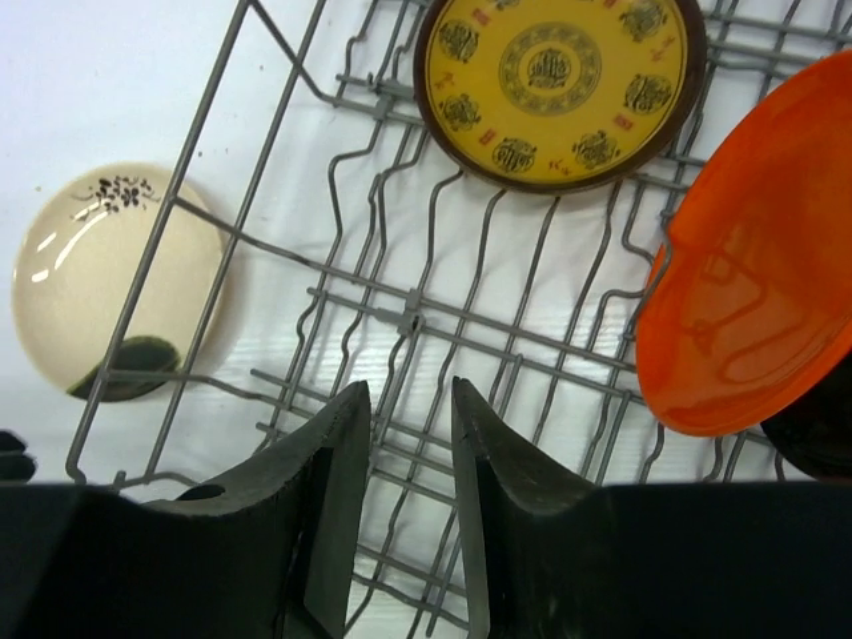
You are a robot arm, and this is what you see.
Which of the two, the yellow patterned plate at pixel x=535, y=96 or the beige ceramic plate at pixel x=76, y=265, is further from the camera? the beige ceramic plate
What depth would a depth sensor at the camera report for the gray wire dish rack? about 28.8 cm
